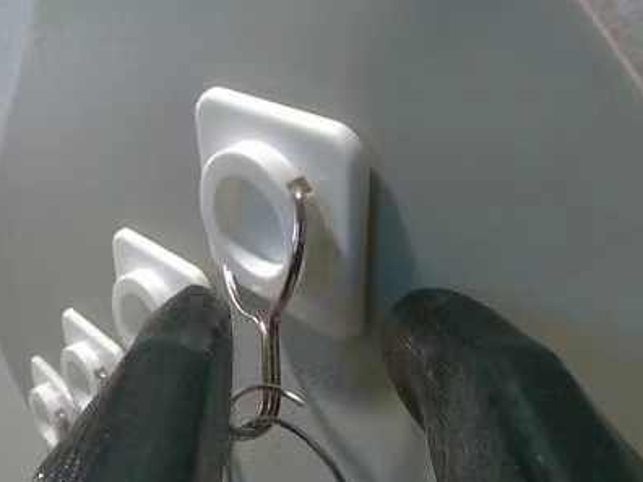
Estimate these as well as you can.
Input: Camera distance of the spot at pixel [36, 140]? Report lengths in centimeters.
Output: 20.8 cm from the camera.
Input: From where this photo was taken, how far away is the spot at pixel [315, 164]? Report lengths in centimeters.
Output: That's 11.0 cm.
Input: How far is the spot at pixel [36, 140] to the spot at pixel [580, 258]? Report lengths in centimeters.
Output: My estimate is 17.8 cm.
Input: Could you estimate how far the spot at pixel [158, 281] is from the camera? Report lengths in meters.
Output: Estimated at 0.159 m.
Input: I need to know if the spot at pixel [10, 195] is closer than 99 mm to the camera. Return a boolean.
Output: False
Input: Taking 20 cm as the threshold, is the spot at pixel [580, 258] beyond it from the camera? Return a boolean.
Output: False
